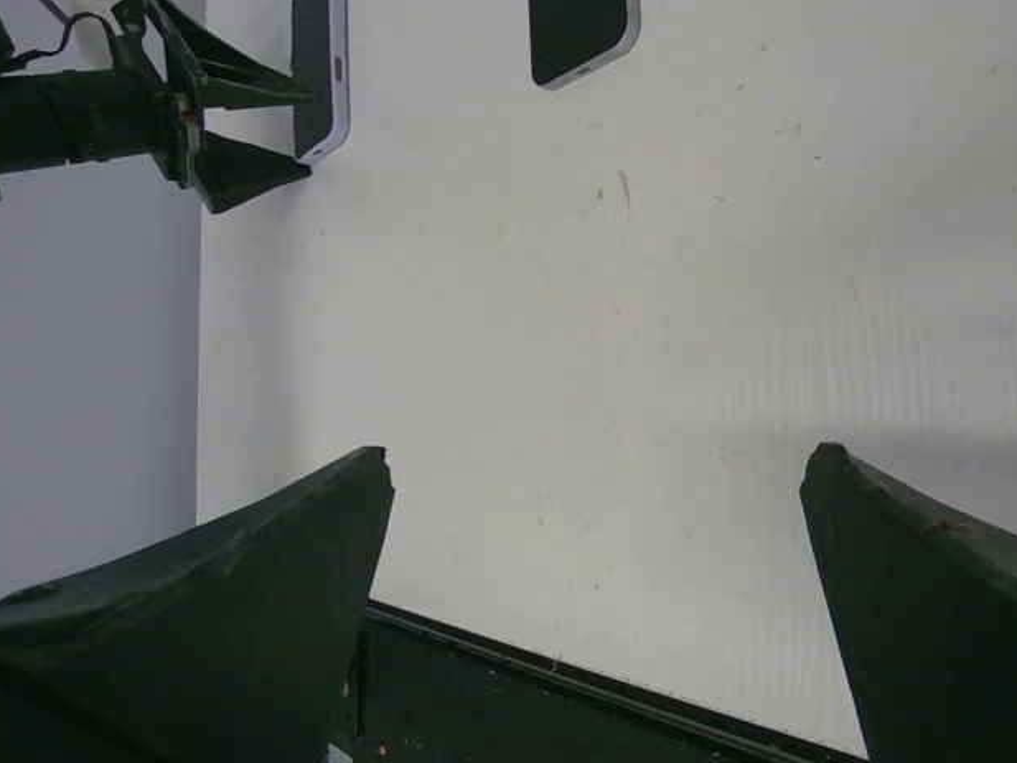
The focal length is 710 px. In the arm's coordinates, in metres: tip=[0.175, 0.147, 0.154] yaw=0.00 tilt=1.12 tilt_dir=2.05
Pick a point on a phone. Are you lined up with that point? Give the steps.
Phone: pixel (585, 12)
Where the gripper would land, going straight down: (880, 437)
Gap right in the image ≈ -0.142 m
Gap up in the image ≈ 0.209 m
Image right, in the arm's axes = (cos(yaw), sin(yaw)) = (cos(0.00), sin(0.00)) = (1.000, 0.000)
Image up, in the arm's axes = (-sin(yaw), cos(yaw)) = (0.000, 1.000)
Move = gap right × image right + gap up × image up = -0.142 × (1.000, 0.000) + 0.209 × (0.000, 1.000) = (-0.142, 0.209) m
Goal = tip + move = (0.175, 0.147) + (-0.142, 0.209) = (0.033, 0.356) m
Length of the move = √((-0.142)² + 0.209²) = 0.253 m
Lined up (within 0.02 m)? 0.253 ≥ 0.02, so no
